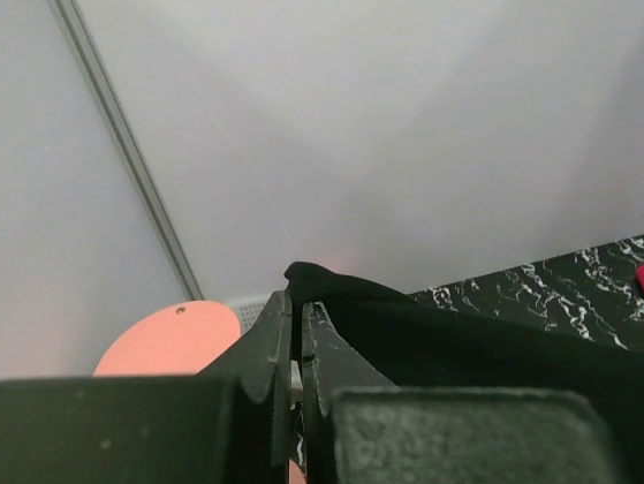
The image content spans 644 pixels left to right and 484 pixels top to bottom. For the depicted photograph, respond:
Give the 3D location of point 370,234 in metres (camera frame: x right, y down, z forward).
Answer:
(0.103, -0.016, 0.975)

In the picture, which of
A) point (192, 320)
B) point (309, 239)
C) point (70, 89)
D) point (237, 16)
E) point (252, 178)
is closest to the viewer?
point (192, 320)

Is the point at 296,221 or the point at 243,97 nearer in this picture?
the point at 243,97

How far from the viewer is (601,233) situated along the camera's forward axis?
1.06m

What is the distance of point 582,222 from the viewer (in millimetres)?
1035

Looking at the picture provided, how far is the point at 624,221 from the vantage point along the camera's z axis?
104.8cm

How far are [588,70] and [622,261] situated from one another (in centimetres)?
42.8

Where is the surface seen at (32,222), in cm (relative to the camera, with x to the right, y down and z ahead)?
(-34.1, -2.2, 51.2)

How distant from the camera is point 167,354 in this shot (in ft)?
1.67

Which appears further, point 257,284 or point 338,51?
point 257,284

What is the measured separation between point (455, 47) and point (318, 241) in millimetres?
453

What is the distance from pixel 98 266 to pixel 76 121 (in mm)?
227

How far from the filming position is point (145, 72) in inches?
29.81

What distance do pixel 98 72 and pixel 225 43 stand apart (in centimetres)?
21.8

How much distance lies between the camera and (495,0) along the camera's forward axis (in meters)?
0.77

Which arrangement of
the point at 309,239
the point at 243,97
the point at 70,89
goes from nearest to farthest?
the point at 70,89, the point at 243,97, the point at 309,239

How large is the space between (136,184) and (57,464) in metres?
0.87

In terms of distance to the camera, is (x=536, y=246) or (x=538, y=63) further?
(x=536, y=246)

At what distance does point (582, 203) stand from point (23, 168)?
105.1cm

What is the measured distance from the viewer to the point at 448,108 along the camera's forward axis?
85.8 centimetres

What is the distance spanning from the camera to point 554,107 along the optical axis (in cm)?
88.3

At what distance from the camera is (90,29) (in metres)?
0.71

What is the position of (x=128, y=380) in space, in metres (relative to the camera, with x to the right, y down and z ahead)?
(-0.015, 0.011, 0.034)
